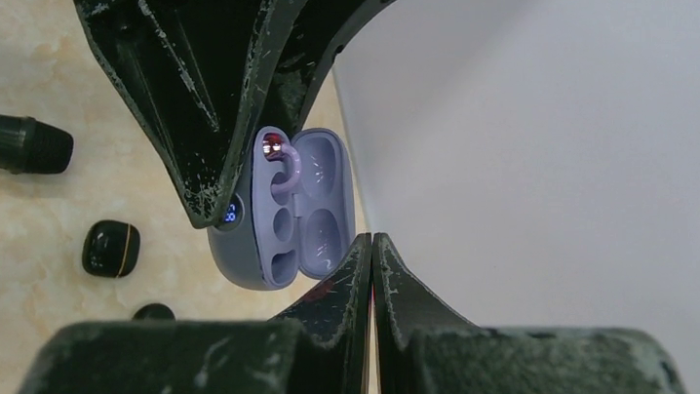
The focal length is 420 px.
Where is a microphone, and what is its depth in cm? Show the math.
Location: (18, 143)
Edge pixels: (17, 173), (23, 118)
Span in pixels = sqrt((23 - 17)^2 + (173 - 118)^2) = 55 px
True span ≈ 4.6 cm
Distance = focal length * true span / span in pixels = 420 * 4.6 / 55 = 35.1 cm
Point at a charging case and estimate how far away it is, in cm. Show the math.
Location: (299, 233)
Edge pixels: (281, 131), (281, 288)
Span in pixels = 288 - 131 = 157 px
True span ≈ 6.0 cm
Distance = focal length * true span / span in pixels = 420 * 6.0 / 157 = 16.1 cm
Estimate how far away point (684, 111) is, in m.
0.50
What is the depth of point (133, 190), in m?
0.44
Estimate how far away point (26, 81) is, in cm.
39.4
